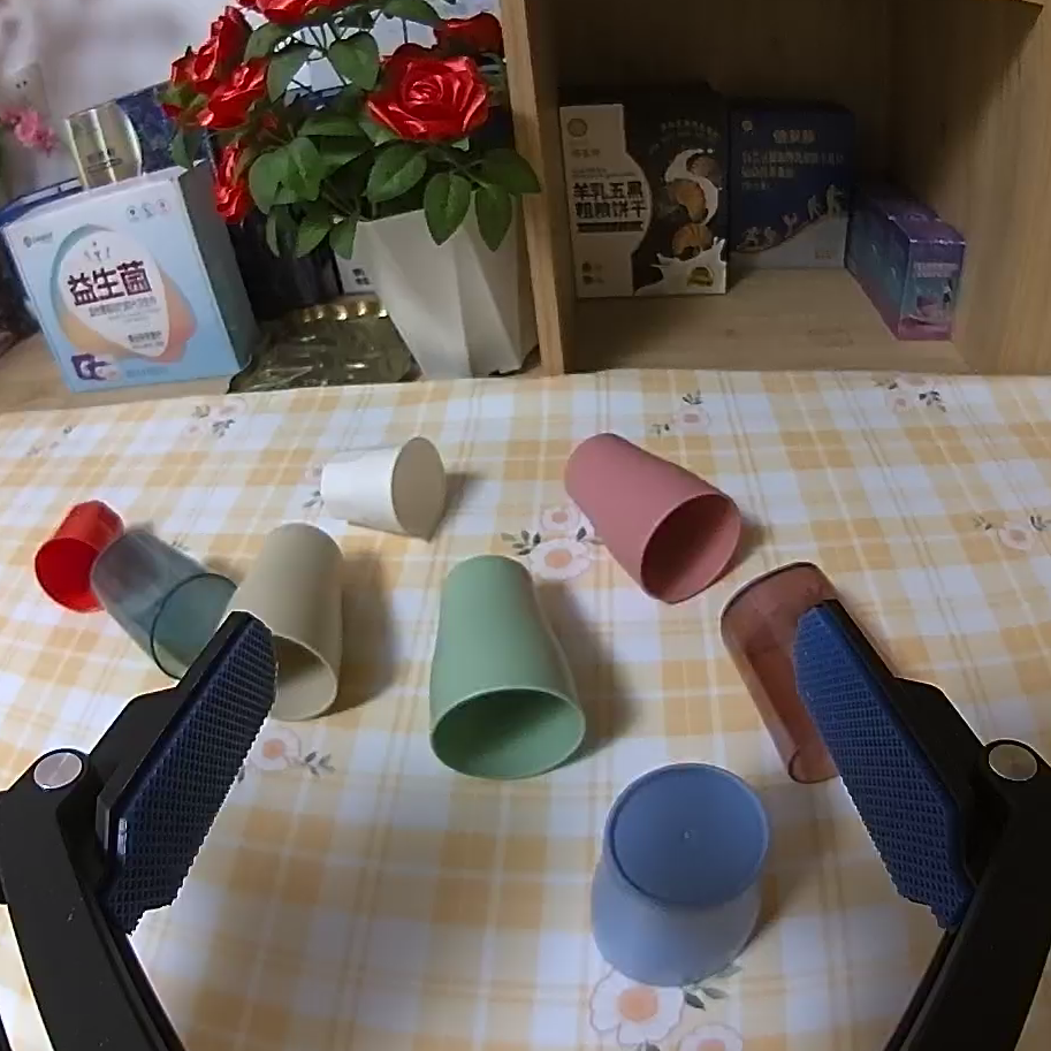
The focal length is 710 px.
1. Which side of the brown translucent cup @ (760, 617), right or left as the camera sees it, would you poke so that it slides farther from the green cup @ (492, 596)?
left
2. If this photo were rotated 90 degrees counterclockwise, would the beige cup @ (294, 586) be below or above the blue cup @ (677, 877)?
below
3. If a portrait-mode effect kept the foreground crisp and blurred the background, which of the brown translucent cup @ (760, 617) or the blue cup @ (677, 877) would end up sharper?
the blue cup
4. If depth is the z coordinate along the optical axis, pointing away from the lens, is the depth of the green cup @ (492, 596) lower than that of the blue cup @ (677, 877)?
no
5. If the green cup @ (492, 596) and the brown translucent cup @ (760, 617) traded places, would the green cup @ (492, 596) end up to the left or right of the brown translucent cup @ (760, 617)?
right
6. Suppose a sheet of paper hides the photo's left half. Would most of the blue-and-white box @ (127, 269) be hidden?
yes
